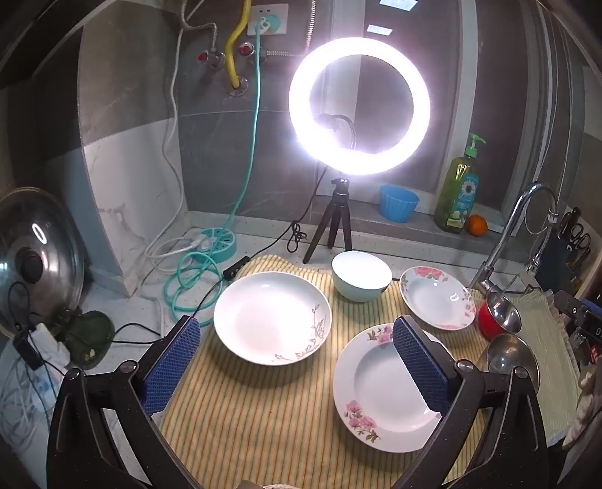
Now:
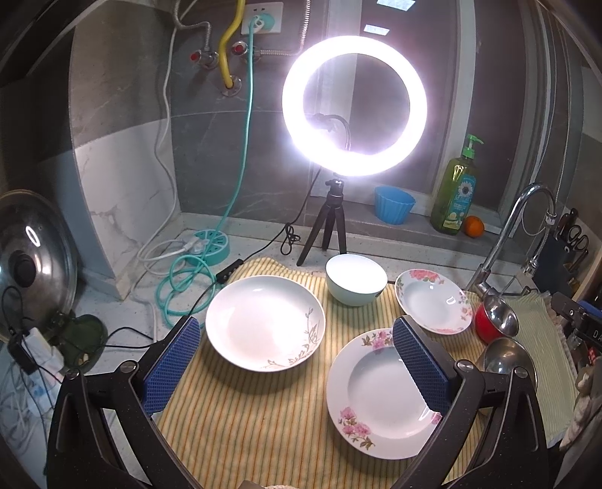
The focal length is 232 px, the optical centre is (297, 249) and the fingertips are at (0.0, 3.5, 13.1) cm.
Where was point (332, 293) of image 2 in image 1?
[338, 289]
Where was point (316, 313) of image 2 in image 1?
[322, 308]
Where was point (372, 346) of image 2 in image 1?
[378, 340]
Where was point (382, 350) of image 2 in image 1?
[387, 345]
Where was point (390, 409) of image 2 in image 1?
[395, 404]
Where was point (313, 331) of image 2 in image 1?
[319, 326]
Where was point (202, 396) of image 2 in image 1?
[210, 390]
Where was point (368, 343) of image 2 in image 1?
[373, 338]
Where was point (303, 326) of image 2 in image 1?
[310, 321]
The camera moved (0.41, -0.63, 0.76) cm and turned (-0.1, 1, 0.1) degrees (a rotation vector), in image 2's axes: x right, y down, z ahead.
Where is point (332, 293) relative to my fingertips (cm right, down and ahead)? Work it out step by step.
Same point in image 1: (338, 289)
Lens distortion: small
Corrected for the turn = (338, 289) rotated by (0.1, -1, -0.1) degrees = (334, 288)
Disparity in y = 288 − 293 = -5 px, too small to triangulate
Depth ≈ 36.2 cm
Right of the camera ≈ 5.6 cm
Down from the camera ≈ 7.0 cm
Offset = (right, down, depth) − fingertips = (5.6, 7.0, 36.2) − (0.0, 3.5, 13.1) = (5.6, 3.5, 23.1) cm
Between the fingers? no
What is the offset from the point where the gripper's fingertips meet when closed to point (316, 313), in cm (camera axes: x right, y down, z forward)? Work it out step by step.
Same point in image 1: (322, 308)
Lens distortion: small
Corrected for the turn = (322, 308) rotated by (0.1, -1, -0.1) degrees = (318, 307)
Disparity in y = 307 − 313 = -6 px, too small to triangulate
Depth ≈ 34.1 cm
Right of the camera ≈ 2.9 cm
Down from the camera ≈ 9.7 cm
Offset = (right, down, depth) − fingertips = (2.9, 9.7, 34.1) − (0.0, 3.5, 13.1) = (2.9, 6.2, 21.0) cm
Between the fingers? no
